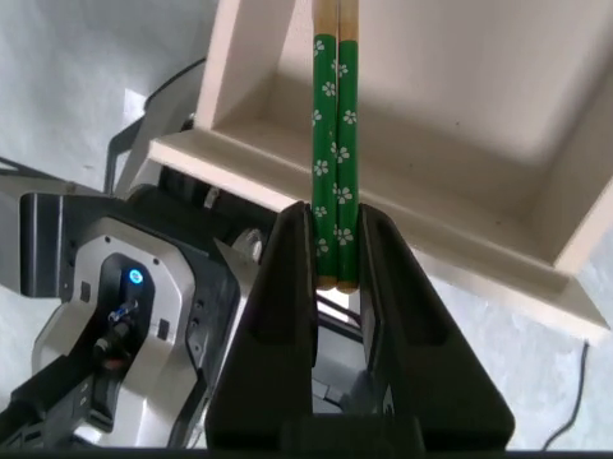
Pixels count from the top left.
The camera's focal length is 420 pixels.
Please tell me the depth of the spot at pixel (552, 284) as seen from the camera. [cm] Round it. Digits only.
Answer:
33
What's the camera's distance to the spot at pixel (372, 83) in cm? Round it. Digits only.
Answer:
45
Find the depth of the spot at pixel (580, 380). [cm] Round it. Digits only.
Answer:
91
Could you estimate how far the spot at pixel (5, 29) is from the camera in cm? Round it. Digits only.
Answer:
100
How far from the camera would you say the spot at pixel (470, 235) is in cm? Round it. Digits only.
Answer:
35
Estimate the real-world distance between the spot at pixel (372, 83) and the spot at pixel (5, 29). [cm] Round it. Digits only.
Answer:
104
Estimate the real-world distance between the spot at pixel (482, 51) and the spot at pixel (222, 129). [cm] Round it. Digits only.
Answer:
27
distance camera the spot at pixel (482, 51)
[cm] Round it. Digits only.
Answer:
41
